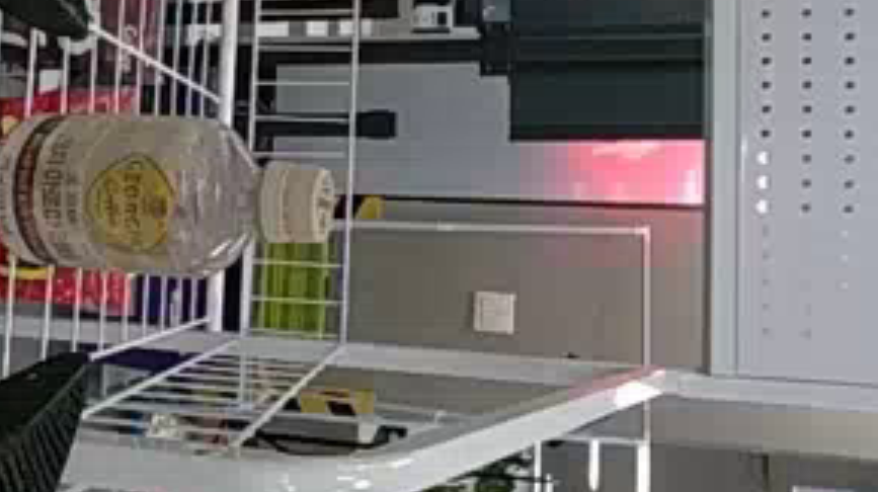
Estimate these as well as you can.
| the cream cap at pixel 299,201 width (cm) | 2.9 |
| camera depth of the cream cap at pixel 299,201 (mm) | 240 |
